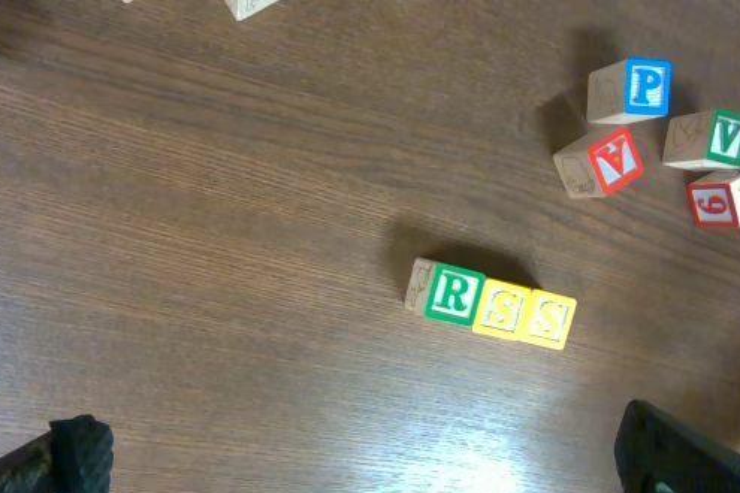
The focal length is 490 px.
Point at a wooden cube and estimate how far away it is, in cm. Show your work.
Pixel: (598, 163)
Edge pixels: (587, 136), (612, 195)
Size in pixels = sqrt((612 - 587)^2 + (195 - 136)^2) = 64 px
Actual size: about 3.7 cm
Depth = focal length * actual size / size in pixels = 490 * 3.7 / 64 = 28.3 cm
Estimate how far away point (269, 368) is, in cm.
27.3
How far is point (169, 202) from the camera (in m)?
0.25
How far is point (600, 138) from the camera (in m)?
0.28
